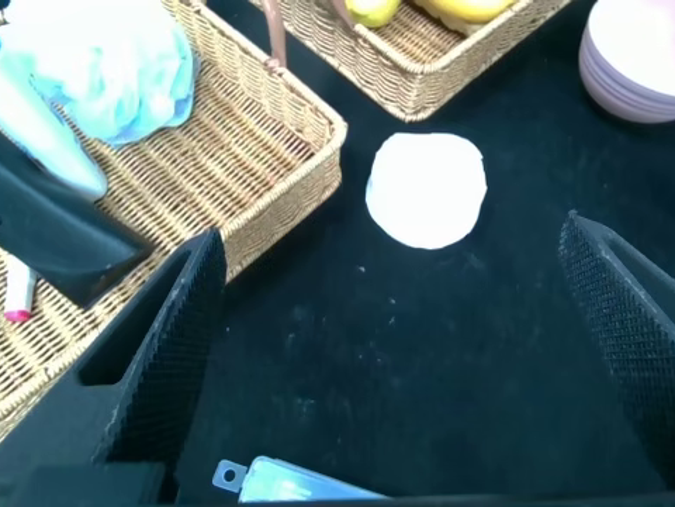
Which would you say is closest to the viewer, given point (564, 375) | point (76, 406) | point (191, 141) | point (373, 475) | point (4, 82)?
point (76, 406)

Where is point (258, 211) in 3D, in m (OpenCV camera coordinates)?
(-0.055, -0.029, 0.318)

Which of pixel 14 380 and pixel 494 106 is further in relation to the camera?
pixel 494 106

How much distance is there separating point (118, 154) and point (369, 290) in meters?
0.242

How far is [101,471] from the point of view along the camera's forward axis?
66 millimetres

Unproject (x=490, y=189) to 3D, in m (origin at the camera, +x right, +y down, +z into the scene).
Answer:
(0.140, -0.059, 0.411)

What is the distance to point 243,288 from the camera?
36.5 cm

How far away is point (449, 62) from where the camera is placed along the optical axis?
15.72 inches

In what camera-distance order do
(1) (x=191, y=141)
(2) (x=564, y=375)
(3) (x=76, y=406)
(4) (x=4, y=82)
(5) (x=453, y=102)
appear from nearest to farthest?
(3) (x=76, y=406) → (4) (x=4, y=82) → (2) (x=564, y=375) → (1) (x=191, y=141) → (5) (x=453, y=102)

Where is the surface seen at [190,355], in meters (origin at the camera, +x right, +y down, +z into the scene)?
(-0.032, 0.022, 0.101)

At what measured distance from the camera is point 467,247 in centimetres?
38.5

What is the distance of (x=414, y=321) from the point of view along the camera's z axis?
0.356 meters

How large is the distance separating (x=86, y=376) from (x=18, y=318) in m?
0.316

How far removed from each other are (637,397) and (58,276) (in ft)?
1.092

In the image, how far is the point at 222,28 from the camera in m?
0.390

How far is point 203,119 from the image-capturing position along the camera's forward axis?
1.363 feet

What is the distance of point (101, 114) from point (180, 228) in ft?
0.320

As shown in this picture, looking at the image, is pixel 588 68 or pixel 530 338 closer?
pixel 530 338

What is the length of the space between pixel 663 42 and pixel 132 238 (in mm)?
548

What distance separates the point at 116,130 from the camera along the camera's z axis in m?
0.340

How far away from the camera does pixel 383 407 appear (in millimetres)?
329

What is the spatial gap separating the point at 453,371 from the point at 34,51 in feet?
1.198

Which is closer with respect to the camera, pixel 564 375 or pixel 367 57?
pixel 564 375
